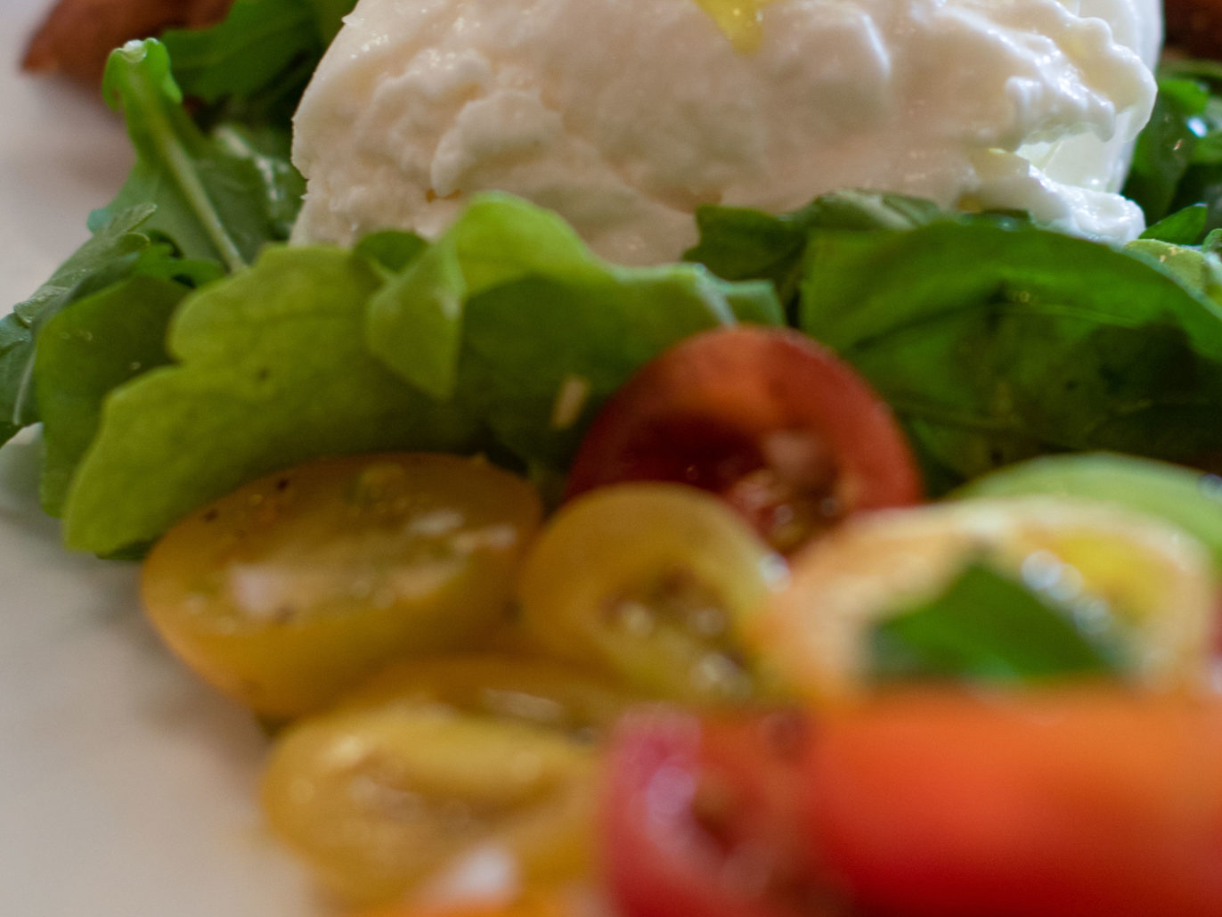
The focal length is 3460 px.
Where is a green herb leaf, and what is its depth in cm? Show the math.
Position in the image: (378, 358)
Endpoints: (92, 441), (769, 290)
Size in the image = √((769 - 92)² + (441 - 290)²) = 694 px
Real size ≈ 5.8 cm
Depth = focal length × real size / size in the image = 3460 × 5.8 / 694 = 28.9 cm
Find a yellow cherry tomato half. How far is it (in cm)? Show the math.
Position in the image: (997, 536)
Endpoints: (760, 601), (1207, 564)
Size in the image = √((1207 - 760)² + (601 - 564)²) = 449 px
Real size ≈ 3.2 cm
Depth = focal length × real size / size in the image = 3460 × 3.2 / 449 = 24.7 cm
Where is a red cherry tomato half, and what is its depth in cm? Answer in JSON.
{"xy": [1161, 817], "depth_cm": 22.2}
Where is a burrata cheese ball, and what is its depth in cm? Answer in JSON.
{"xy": [760, 10], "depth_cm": 30.6}
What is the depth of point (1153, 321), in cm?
29.5
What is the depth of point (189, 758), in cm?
27.8
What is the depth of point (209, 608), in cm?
28.1
